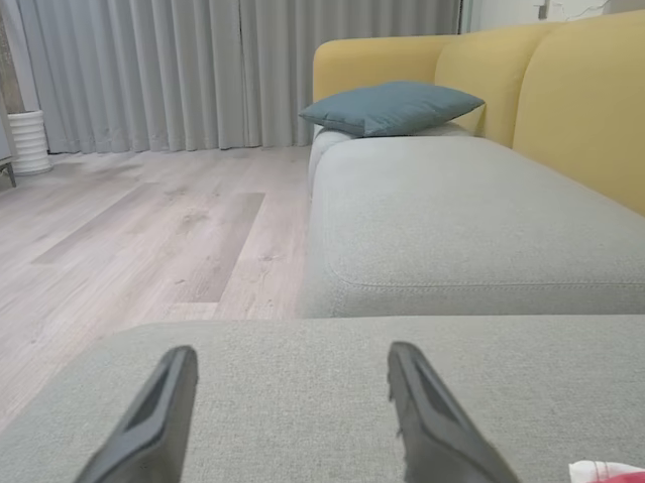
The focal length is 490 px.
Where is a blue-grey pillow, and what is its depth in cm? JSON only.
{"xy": [399, 107], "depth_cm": 161.6}
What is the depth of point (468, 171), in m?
1.030
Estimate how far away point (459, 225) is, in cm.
72.4
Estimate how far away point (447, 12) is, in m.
3.225
